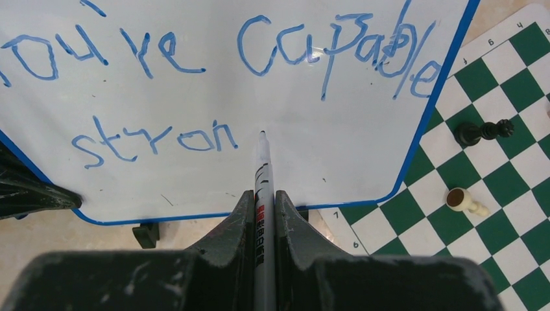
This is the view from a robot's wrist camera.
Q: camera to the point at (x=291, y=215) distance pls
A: around 10.3 centimeters
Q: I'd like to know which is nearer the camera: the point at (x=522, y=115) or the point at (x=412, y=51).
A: the point at (x=412, y=51)
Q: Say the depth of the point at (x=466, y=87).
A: around 30.1 centimeters
